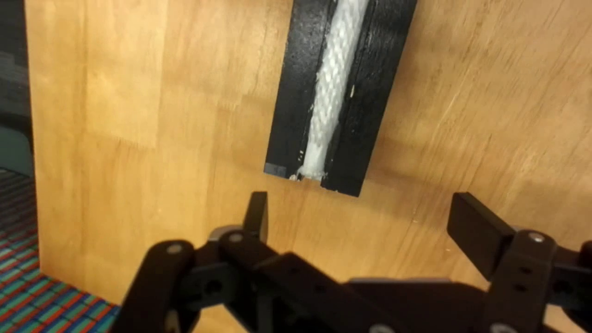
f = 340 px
Q: Depth of point x=126, y=15 from the viewer?
Options: 42.0 in | 5.9 in | 11.3 in | 21.8 in
A: 11.3 in
Q: Tell me the distance from the camera to point x=464, y=247.
Options: 5.9 in | 12.4 in
A: 5.9 in
Q: Tell me which of point x=463, y=52 and point x=380, y=237 sits nearer to the lens.
Options: point x=463, y=52 | point x=380, y=237
A: point x=463, y=52
Q: closer to camera: point x=138, y=312 or point x=270, y=74?
Options: point x=270, y=74 | point x=138, y=312
A: point x=138, y=312
Q: What distance separates point x=440, y=66 from the camera?
Options: 6.0 in | 3.8 in | 14.9 in | 9.4 in
A: 9.4 in
Q: Next, the distance between point x=380, y=237 and point x=463, y=52.
Options: 1.6 in | 2.5 in | 3.9 in | 6.2 in
A: 6.2 in
Q: How far does point x=138, y=312 sit from point x=126, y=15?
Options: 11.2 in | 6.6 in
A: 11.2 in
